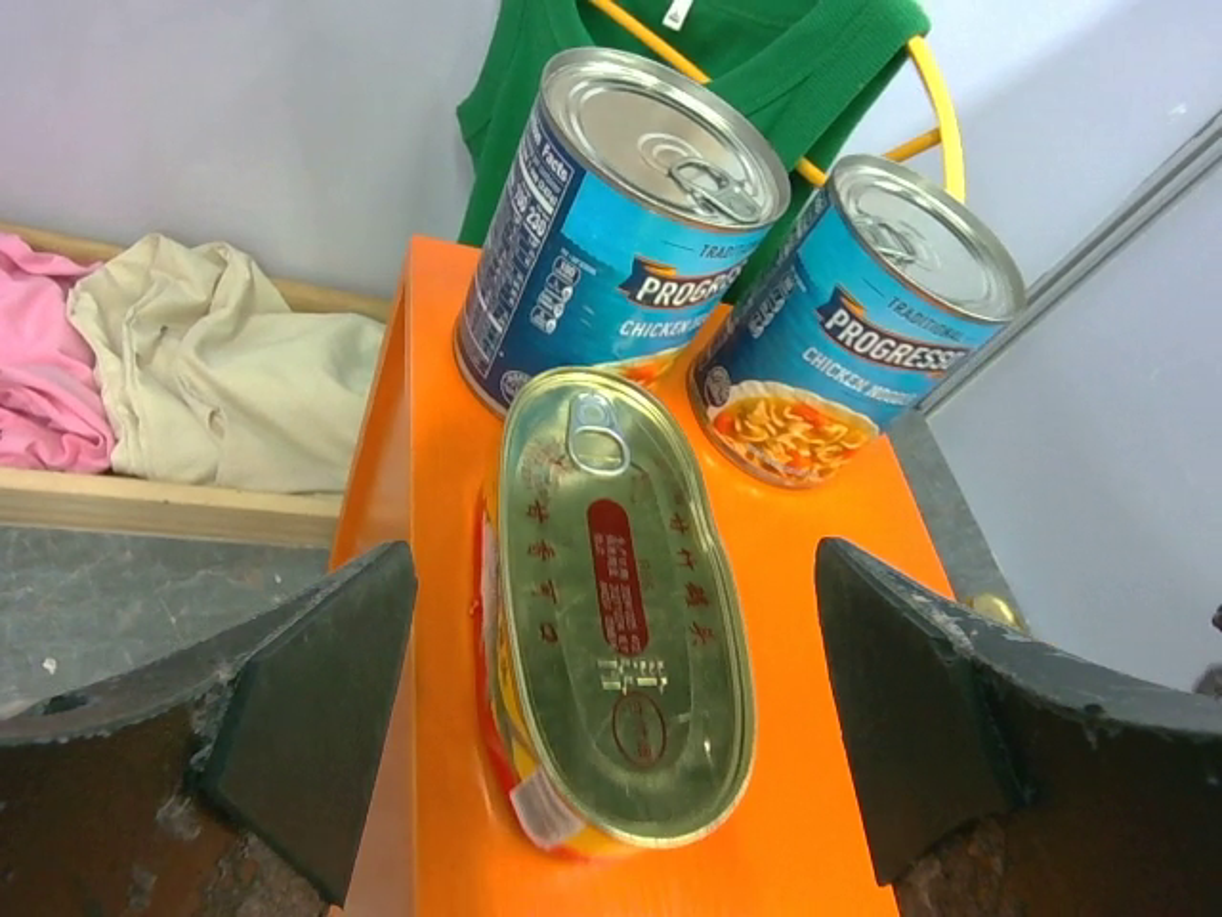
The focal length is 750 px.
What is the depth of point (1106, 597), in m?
0.85
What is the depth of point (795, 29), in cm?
33.2
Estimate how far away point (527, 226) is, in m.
0.22
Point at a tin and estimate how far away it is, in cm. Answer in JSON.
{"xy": [642, 195], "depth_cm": 19.7}
